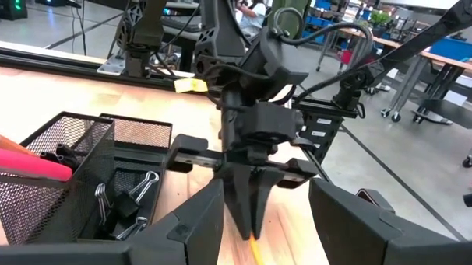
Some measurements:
Looking down the gripper's axis, the fingertips are behind the organizer at pixel (43,205) by 2.2 in.
To point right at the organizer at pixel (43,205), I need to shift 6.0 in to the left and 1.9 in down.
